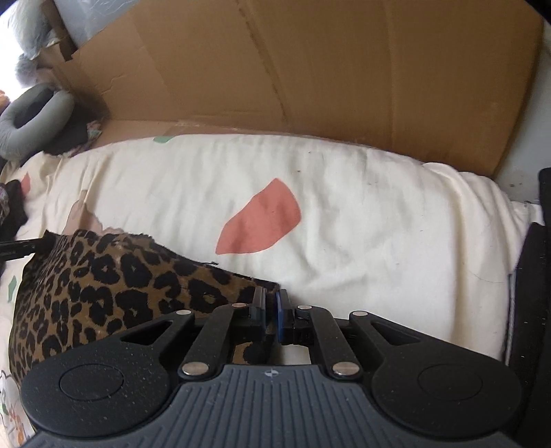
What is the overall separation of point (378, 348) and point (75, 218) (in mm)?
374

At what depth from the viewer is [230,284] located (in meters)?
0.15

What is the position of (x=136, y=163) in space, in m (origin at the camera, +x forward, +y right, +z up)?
(0.305, -0.193, 0.099)

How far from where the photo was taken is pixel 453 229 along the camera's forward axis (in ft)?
0.46

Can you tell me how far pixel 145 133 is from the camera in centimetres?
39.2

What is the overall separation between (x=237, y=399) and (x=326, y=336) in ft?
0.12

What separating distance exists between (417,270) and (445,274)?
19mm

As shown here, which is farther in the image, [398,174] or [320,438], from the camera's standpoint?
[398,174]

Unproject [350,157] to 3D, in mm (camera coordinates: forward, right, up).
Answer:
(213, 67, 69)

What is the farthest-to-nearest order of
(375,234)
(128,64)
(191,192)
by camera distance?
(128,64), (191,192), (375,234)

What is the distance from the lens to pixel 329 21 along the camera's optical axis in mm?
141

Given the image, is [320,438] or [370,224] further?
[370,224]

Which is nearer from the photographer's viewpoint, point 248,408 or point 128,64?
point 248,408

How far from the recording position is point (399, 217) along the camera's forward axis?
16.6cm

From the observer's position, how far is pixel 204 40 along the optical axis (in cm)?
21.4

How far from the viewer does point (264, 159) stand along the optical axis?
242mm

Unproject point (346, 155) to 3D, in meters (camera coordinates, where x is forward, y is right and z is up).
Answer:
(0.217, 0.064, 0.071)

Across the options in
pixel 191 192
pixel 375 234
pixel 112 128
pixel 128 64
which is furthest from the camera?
pixel 112 128

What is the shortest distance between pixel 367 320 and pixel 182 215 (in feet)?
0.66

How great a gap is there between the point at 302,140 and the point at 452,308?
0.20 metres

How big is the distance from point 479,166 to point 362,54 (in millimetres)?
146

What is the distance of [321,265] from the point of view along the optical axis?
173 mm

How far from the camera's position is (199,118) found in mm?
344
